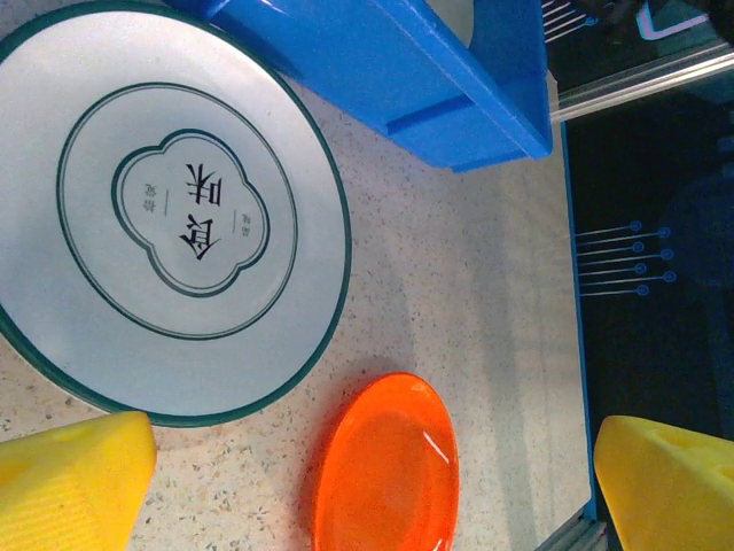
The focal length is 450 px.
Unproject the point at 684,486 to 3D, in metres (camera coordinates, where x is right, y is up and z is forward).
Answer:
(0.049, -0.033, 0.068)

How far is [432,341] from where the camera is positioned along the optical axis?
36.5 cm

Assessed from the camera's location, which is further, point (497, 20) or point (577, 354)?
point (577, 354)

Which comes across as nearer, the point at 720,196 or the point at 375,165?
the point at 375,165

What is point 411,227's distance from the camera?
0.359 meters

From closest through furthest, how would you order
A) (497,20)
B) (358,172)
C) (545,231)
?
1. (358,172)
2. (497,20)
3. (545,231)

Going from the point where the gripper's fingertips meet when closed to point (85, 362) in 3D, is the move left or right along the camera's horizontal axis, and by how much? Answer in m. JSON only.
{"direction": "left", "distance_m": 0.099}

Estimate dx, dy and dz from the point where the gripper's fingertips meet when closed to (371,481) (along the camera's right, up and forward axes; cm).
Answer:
(0.1, -9.6, 18.7)

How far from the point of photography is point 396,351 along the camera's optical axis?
32.4cm

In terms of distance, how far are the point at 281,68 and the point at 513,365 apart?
0.383m

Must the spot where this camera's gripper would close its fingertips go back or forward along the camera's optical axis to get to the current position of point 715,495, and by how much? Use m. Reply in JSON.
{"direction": "back", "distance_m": 0.031}

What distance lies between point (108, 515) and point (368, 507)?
225 millimetres

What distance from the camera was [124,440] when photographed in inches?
3.32

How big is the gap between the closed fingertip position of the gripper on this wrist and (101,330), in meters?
0.124

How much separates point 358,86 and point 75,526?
25.8 centimetres

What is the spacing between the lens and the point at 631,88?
762 millimetres

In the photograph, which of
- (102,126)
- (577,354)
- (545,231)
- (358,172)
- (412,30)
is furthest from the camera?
(577,354)

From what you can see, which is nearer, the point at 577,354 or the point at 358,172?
the point at 358,172

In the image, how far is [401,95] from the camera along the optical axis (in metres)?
0.279

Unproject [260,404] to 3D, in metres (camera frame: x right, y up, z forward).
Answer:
(-0.049, -0.059, 0.204)

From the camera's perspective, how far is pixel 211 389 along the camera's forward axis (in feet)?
0.631

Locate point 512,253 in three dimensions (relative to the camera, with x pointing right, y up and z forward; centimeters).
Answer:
(17.2, 2.6, 52.7)

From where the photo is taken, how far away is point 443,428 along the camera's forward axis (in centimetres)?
33.0

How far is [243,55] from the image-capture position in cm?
22.1

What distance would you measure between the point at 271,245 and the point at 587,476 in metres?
0.665

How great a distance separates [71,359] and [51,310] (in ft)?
0.060

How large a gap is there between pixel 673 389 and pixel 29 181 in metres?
0.817
